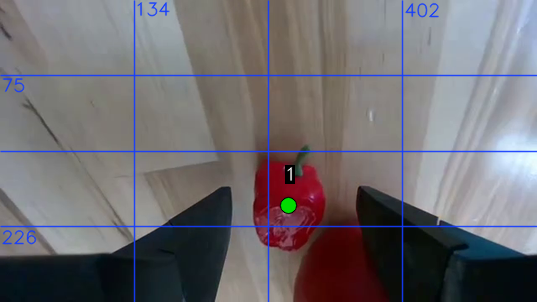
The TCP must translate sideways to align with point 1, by 0.5 centimetres left.
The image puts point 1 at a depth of 10.2 centimetres.
